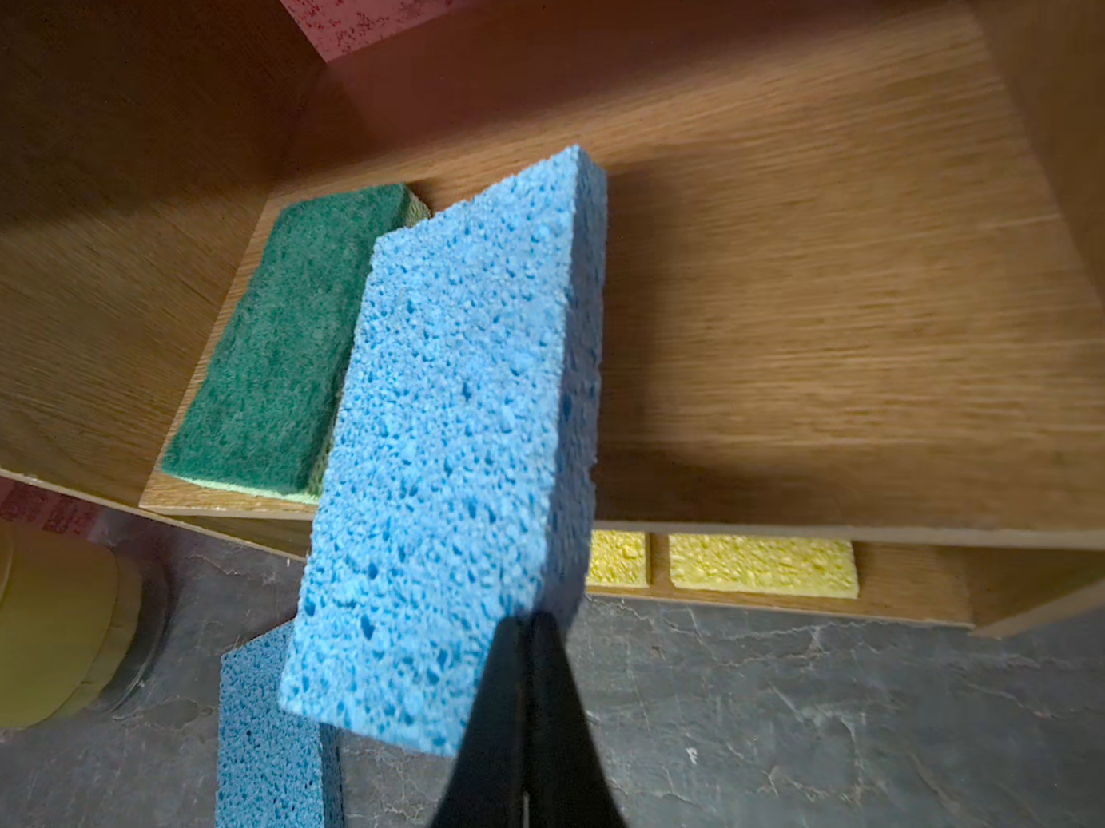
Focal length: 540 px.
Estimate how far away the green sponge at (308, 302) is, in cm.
19.1
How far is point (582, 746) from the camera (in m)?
0.07
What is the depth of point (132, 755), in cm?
36.8
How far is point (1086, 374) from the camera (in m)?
0.11
